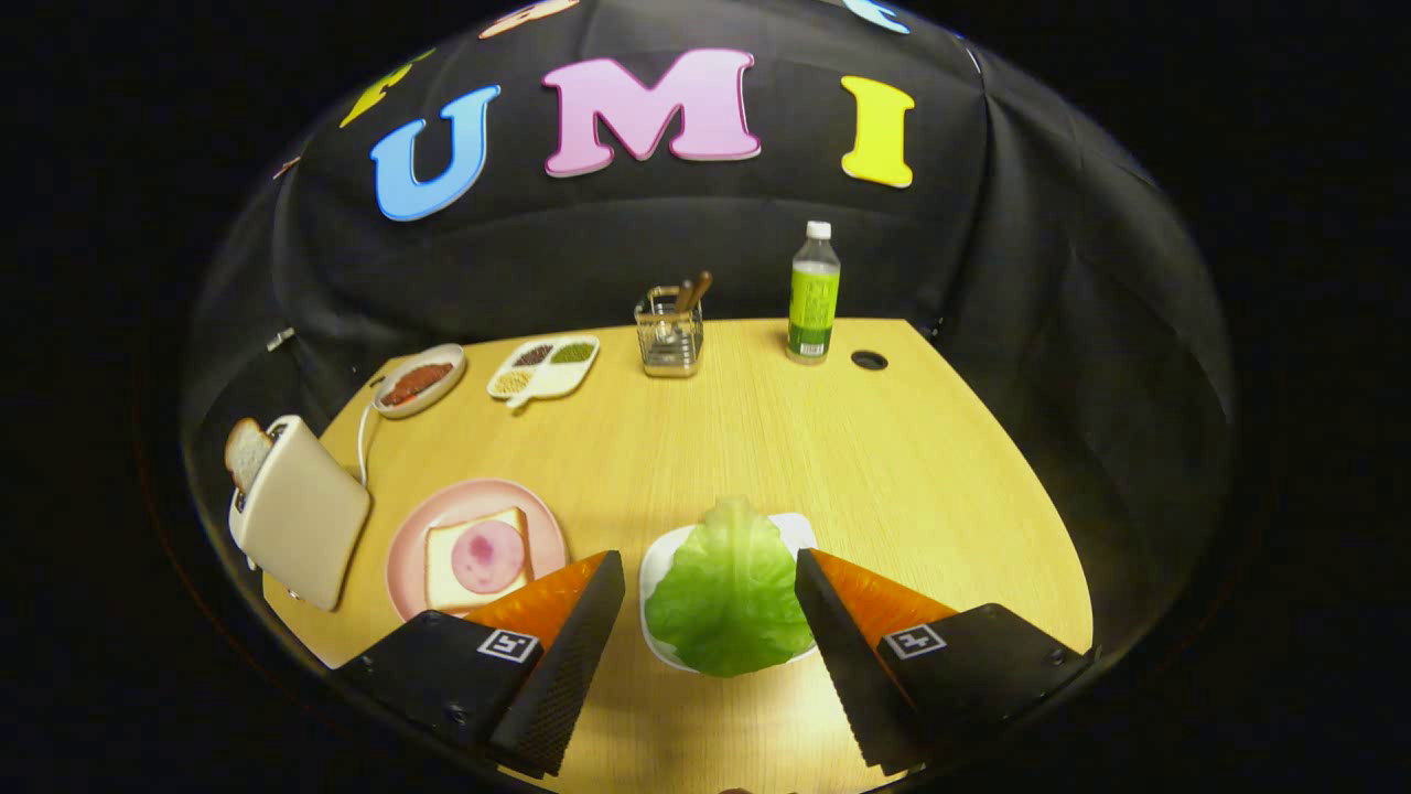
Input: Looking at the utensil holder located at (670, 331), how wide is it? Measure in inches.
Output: roughly 3.3 in
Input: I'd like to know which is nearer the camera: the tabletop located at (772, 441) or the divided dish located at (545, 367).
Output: Going with the tabletop.
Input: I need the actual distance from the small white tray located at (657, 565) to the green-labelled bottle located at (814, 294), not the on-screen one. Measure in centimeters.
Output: roughly 37.9 cm
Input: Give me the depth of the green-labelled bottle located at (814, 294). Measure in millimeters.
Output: Close to 413 mm.
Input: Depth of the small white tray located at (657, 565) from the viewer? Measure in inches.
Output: Close to 10.2 in.
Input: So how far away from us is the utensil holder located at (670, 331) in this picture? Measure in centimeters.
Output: The depth is 44.4 cm.
